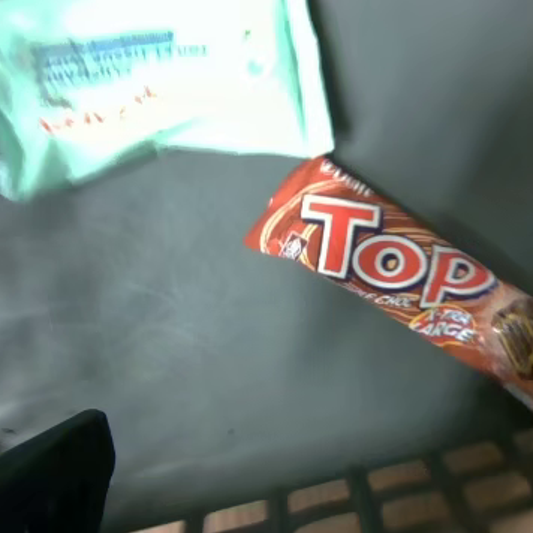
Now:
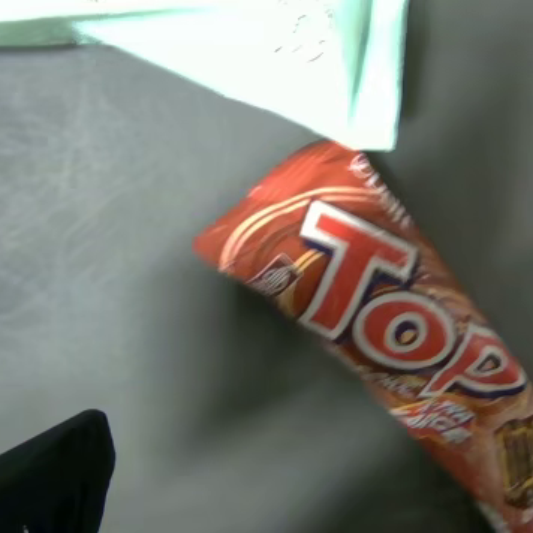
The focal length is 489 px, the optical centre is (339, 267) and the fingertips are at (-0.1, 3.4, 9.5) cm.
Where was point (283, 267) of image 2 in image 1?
[296, 239]
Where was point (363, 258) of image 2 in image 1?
[344, 221]
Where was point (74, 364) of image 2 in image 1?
[196, 336]
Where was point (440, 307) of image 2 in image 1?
[408, 240]
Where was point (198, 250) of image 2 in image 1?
[247, 245]
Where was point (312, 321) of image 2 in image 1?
[325, 269]
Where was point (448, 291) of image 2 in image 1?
[412, 229]
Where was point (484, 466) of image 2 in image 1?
[494, 353]
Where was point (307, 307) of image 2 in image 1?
[318, 261]
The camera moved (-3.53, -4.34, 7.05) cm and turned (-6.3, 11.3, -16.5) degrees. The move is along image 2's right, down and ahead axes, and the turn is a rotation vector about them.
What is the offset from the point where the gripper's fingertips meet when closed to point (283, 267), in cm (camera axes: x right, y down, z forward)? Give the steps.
Same point in image 1: (296, 239)
Lens distortion: small
Without the rotation = (296, 239) rotated by (6.3, -11.3, 16.5) degrees = (214, 157)
Disparity in y = 157 − 267 = -110 px
Pixels from centre = 157 − 267 = -110 px
Depth = (focal length × move down − pixels from centre × move ahead) / disparity = (489 × (-4.34) − (-110) × 7.05) / (-110) = (-2122.26 − (-775.5)) / (-110) = -1346.76 / (-110) = 12.2 cm
Right of the camera = (x − centre x) × depth / focal length = (283 − 339) × 12.2 / 489 = -1.4 cm
Down from the camera = (y − centre y) × depth / focal length = (267 − 267) × 12.2 / 489 = 0.0 cm
From the fingertips = (right, down, depth) − fingertips = (-1.4, 0.0, 12.2) − (-0.1, 3.4, 9.5) = (-1.3, -3.4, 2.7) cm
Between the fingers? no
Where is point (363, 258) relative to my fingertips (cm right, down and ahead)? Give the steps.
Same point in image 1: (344, 221)
Lens distortion: small
Without the rotation = (344, 221) rotated by (6.3, -11.3, 16.5) degrees = (268, 155)
Disparity in y = 155 − 258 = -103 px
Pixels from centre = 155 − 267 = -112 px
Depth = (focal length × move down − pixels from centre × move ahead) / disparity = (489 × (-4.34) − (-112) × 7.05) / (-103) = (-2122.26 − (-789.6)) / (-103) = -1332.66 / (-103) = 12.9 cm
Right of the camera = (x − centre x) × depth / focal length = (363 − 339) × 12.9 / 489 = 0.6 cm
Down from the camera = (y − centre y) × depth / focal length = (258 − 267) × 12.9 / 489 = -0.2 cm
From the fingertips = (right, down, depth) − fingertips = (0.6, -0.2, 12.9) − (-0.1, 3.4, 9.5) = (0.7, -3.6, 3.4) cm
Between the fingers? no
